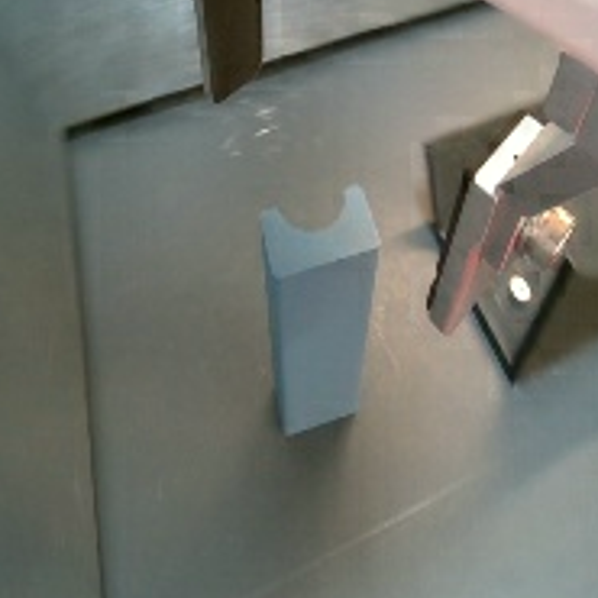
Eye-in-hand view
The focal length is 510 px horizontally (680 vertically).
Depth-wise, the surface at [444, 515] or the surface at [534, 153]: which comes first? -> Should be the surface at [534, 153].
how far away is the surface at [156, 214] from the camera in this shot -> Somewhere near 0.313 m.
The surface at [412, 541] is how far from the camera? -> Estimated at 0.230 m.
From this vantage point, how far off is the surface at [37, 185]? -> 0.293 m from the camera.
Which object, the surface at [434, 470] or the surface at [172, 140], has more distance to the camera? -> The surface at [172, 140], by depth.
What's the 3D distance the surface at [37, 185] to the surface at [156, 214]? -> I get 0.069 m.
